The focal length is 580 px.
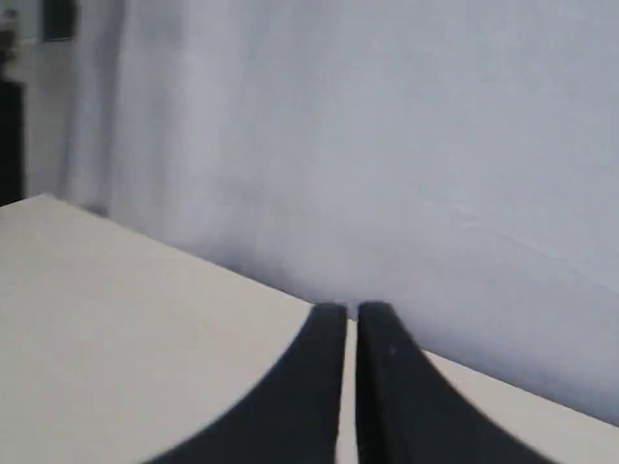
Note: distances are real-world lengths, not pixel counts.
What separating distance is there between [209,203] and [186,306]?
0.204 metres

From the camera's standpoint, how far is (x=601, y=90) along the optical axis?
1.854 feet

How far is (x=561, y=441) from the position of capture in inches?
24.67

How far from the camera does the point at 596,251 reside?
24.21 inches

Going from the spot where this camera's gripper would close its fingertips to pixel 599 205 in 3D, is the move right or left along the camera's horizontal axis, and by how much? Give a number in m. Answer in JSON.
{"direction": "right", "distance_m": 0.299}

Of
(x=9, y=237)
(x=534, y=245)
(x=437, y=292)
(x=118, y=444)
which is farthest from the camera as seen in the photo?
(x=9, y=237)

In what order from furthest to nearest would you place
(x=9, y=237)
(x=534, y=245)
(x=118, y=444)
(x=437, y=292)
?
(x=9, y=237)
(x=437, y=292)
(x=534, y=245)
(x=118, y=444)

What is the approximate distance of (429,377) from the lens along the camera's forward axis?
86 millimetres

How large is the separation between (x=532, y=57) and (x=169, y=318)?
0.516 meters

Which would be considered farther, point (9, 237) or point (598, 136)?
point (9, 237)

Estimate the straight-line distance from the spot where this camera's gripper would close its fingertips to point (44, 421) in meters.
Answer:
0.534

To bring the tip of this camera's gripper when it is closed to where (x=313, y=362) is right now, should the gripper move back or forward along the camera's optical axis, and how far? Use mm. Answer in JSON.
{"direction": "back", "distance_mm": 32}

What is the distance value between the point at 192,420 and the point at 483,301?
1.202 feet

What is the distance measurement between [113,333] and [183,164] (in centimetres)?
28.2

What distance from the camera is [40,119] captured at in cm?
96.0

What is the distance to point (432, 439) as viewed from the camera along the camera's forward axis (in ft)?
0.223

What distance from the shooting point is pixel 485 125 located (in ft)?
2.089

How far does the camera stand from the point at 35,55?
3.027 ft

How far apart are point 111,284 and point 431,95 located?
47.1 centimetres

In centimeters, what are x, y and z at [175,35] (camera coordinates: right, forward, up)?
(-18.2, 79.5, 26.8)

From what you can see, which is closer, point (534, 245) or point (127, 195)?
point (534, 245)

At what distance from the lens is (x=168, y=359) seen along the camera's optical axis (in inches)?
26.04

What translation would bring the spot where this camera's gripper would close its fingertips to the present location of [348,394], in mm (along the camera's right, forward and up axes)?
(-2, -9, -8)

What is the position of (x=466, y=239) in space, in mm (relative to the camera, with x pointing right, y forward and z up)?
(191, 692, -9)

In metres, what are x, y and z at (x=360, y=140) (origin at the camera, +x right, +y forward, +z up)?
(0.065, 0.725, 0.116)

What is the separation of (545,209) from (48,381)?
55.5cm

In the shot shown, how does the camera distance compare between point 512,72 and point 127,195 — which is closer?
point 512,72
